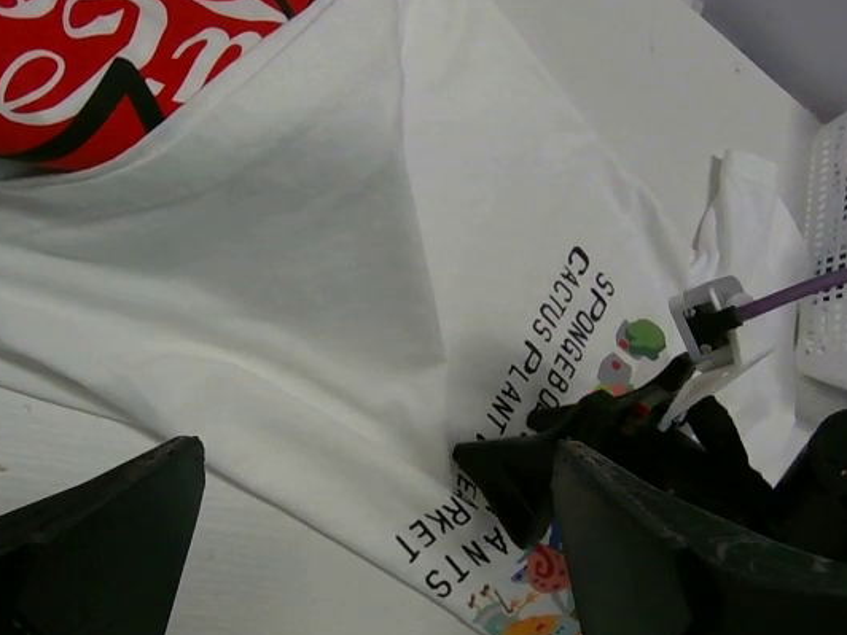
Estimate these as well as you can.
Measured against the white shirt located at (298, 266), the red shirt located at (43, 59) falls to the left in the image.
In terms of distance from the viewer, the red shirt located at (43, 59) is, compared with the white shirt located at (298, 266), closer.
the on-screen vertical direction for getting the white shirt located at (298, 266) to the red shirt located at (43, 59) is up
